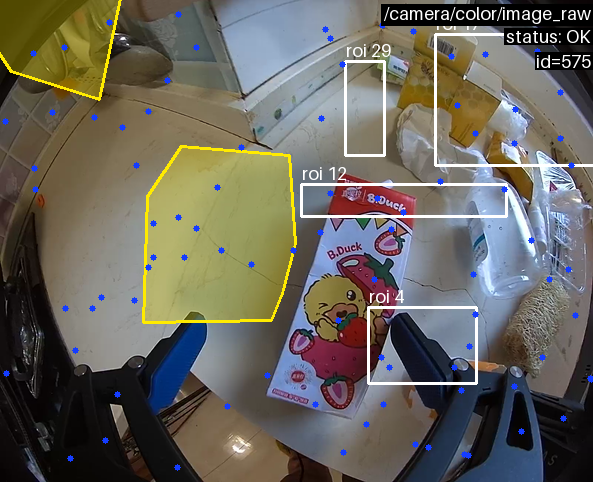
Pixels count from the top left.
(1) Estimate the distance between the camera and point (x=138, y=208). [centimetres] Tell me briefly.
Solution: 18.5 cm.
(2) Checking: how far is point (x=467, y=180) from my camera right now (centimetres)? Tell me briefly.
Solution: About 13.3 cm.
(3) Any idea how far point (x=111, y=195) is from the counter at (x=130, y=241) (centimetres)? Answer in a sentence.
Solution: It comes to 8.0 cm.
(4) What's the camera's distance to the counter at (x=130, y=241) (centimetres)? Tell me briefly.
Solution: Close to 17.7 cm.
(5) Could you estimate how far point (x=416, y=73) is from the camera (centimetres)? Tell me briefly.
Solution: Somewhere near 13.5 cm.
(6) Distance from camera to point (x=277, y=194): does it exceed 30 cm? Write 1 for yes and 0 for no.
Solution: 0
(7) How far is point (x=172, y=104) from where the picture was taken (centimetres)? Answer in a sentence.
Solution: Its depth is about 19.7 cm.
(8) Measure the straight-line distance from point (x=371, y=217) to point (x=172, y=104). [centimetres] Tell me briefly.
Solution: ~25.0 cm
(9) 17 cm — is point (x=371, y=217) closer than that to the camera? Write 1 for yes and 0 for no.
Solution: 1
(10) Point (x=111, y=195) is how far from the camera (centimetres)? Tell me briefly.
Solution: Somewhere near 19.6 cm.
